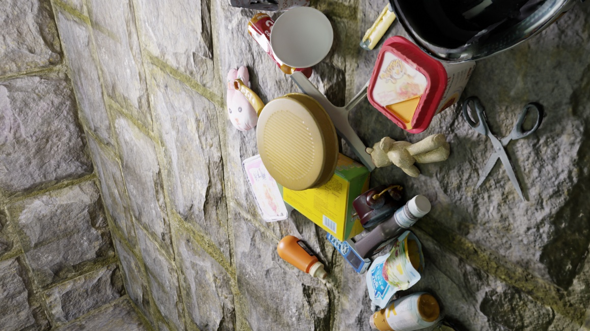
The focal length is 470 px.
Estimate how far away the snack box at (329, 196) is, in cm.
101.0
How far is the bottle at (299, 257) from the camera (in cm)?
119.8
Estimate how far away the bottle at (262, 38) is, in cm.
96.9
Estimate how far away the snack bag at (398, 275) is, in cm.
94.1
